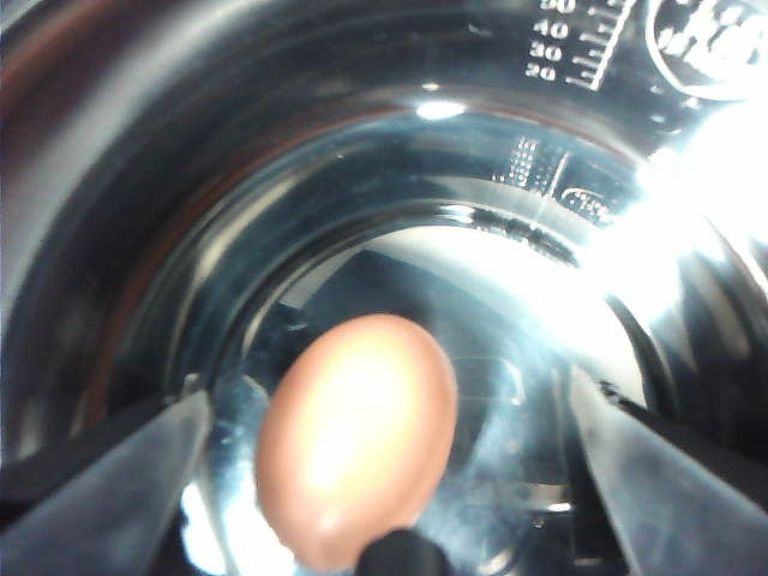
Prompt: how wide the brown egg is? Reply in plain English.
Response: My estimate is 4.1 centimetres.

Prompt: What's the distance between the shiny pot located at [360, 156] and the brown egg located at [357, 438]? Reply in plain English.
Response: Around 7.3 centimetres, point to point.

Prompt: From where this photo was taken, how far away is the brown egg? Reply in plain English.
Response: Roughly 10.7 centimetres from the viewpoint.

